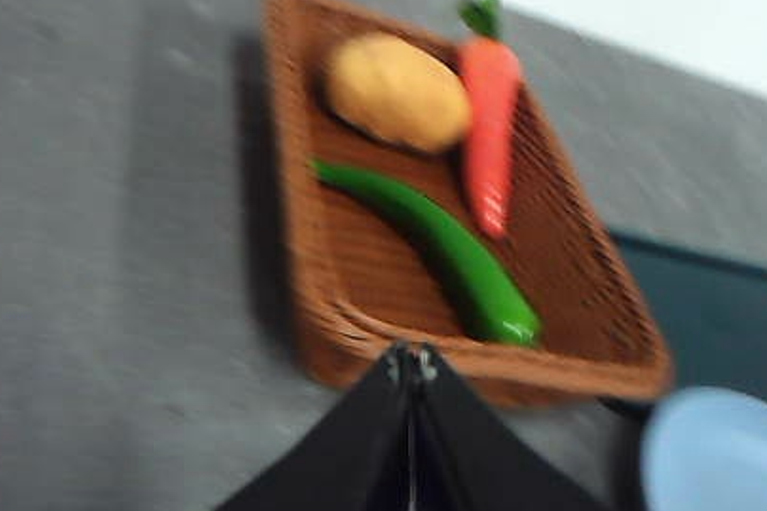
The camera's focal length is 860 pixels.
From the hand's current position, the brown wicker basket near 342,302 is to the left.
The jaws are nearer to one of the pepper near 431,251 and the rounded orange-yellow fruit near 397,92, namely the pepper.
The forward offset of the brown wicker basket near 342,302 from the gripper's fingertips along the gripper's axis is 19 cm.
